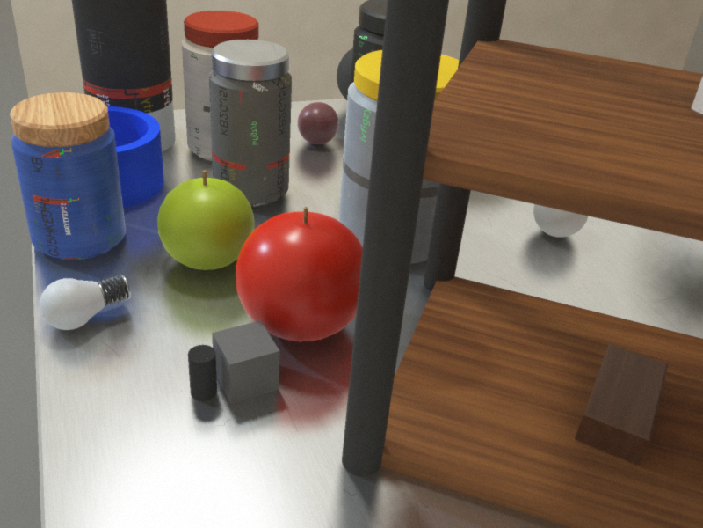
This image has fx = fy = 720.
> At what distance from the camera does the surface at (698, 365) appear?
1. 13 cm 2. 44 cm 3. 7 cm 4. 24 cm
2.
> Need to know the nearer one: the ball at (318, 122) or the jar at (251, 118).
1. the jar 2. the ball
1.
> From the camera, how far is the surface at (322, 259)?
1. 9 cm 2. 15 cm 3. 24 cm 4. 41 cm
4.
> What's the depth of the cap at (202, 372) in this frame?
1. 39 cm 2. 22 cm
1.
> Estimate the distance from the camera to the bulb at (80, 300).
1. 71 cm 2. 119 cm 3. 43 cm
3.
